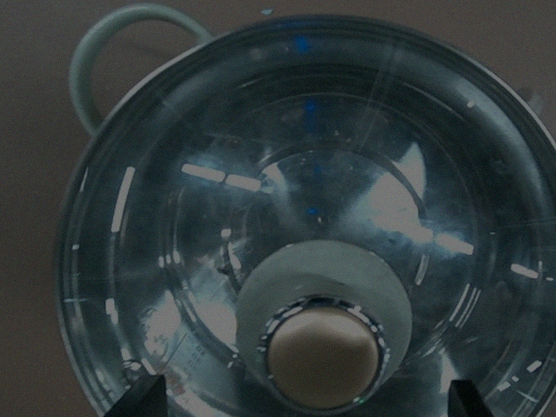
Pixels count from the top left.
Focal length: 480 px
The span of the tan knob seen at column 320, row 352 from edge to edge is 35 mm.
